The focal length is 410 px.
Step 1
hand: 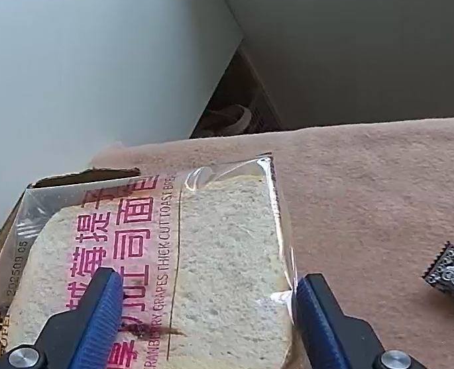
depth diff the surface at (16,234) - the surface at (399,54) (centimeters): -56
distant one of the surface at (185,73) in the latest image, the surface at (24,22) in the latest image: surface at (185,73) in the latest image
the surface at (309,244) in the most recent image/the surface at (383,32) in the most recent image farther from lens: surface at (383,32) in the most recent image
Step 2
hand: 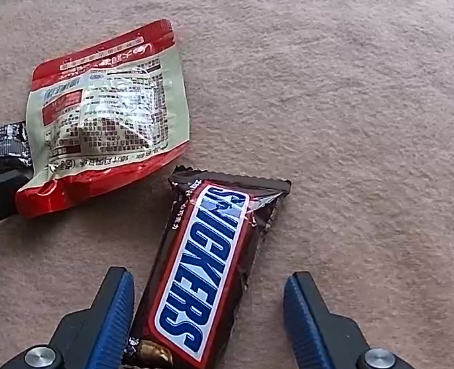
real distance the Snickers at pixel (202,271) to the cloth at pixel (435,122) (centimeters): 11
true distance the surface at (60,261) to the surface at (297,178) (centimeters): 9
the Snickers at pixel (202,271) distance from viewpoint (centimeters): 11
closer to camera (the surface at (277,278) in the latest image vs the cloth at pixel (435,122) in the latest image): surface at (277,278) in the latest image
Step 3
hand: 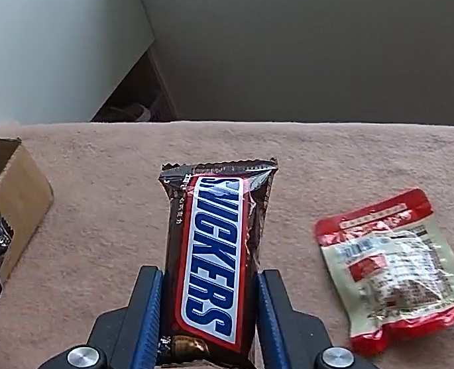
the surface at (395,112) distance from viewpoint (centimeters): 79
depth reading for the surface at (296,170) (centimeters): 30
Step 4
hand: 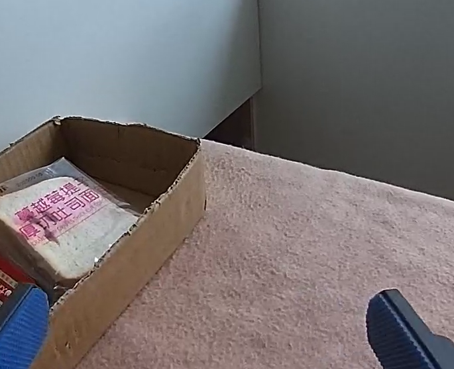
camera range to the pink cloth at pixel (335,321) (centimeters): 24
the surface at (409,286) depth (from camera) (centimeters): 26
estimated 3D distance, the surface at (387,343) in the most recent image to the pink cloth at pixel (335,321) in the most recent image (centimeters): 16
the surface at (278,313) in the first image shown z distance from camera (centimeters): 11
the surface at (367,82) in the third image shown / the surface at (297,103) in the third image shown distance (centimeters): 16
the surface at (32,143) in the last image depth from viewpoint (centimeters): 34
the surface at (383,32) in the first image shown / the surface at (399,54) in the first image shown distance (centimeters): 6
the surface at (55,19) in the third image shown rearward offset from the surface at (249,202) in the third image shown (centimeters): 44
